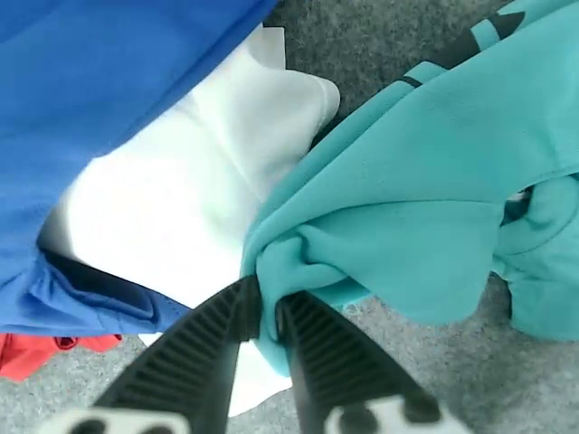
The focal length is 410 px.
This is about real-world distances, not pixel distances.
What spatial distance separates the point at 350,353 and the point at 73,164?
0.277 ft

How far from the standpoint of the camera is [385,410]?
0.246 feet

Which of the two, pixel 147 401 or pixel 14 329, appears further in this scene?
pixel 14 329

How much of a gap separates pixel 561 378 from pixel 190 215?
0.761 feet

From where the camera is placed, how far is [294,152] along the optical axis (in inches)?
6.00

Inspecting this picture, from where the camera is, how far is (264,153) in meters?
0.143

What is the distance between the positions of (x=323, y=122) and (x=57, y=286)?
0.372ft

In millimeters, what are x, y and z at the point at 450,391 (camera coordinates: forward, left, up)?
(238, -94, -101)

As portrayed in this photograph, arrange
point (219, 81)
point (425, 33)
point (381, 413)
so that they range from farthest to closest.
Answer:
point (425, 33) > point (219, 81) > point (381, 413)

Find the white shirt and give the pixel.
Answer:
(182, 208)

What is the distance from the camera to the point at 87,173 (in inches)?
4.76

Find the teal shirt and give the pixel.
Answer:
[425, 189]

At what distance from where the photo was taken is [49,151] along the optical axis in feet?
0.336

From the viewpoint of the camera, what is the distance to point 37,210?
0.356ft

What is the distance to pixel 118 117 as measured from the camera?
0.359 ft

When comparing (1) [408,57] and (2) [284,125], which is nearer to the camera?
(2) [284,125]

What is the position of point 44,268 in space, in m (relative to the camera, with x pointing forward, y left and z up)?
(0.122, 0.072, -0.015)

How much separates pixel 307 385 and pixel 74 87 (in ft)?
0.302

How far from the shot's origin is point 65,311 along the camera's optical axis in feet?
0.424
